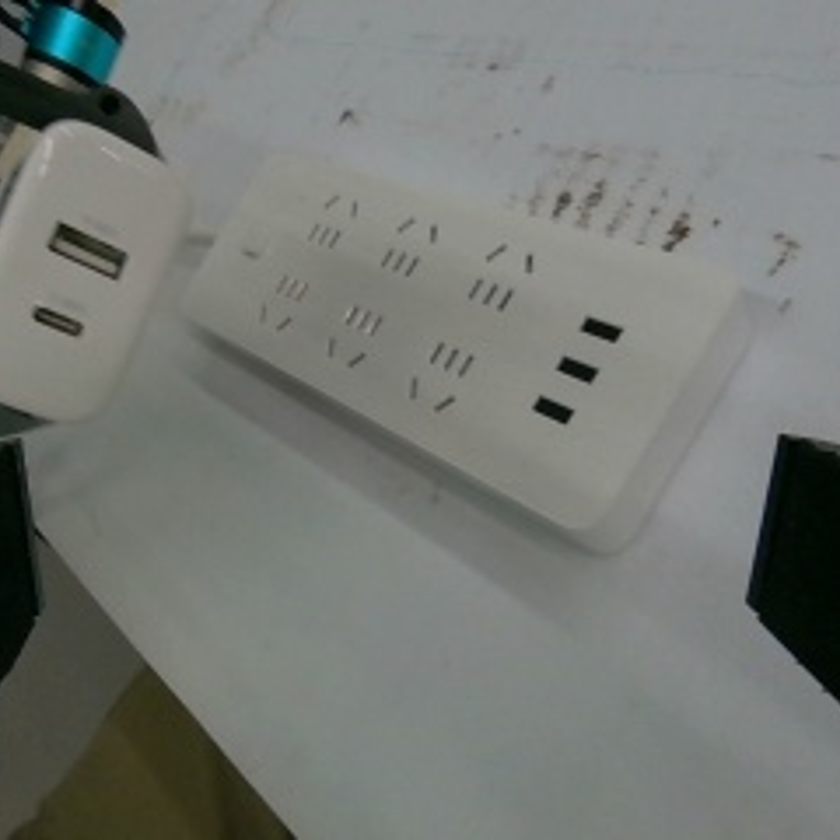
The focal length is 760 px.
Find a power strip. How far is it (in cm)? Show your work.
Pixel: (530, 341)
Opposite edges: (399, 435), (523, 219)
Apparent size = √((523 − 399)² + (435 − 219)²) = 249 px
Real size ≈ 8.4 cm
Distance from the camera = focal length × real size ÷ apparent size = 760 × 8.4 ÷ 249 = 25.6 cm
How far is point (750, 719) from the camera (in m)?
0.192
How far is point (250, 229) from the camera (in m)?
0.332
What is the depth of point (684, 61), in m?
0.275
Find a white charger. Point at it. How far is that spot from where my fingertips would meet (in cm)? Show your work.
Where the fingertips would meet: at (370, 463), depth ≈ 11.2 cm
White charger: at (85, 225), depth ≈ 12.0 cm
Forward = object depth − fingertip depth = 12.0 − 11.2 = 0.8 cm
Right of the fingertips ≈ -4.4 cm
Down from the fingertips ≈ -3.7 cm
Total distance = √(forward² + right² + down²) = √(0.8² + (-4.4)² + (-3.7)²) = 5.8 cm
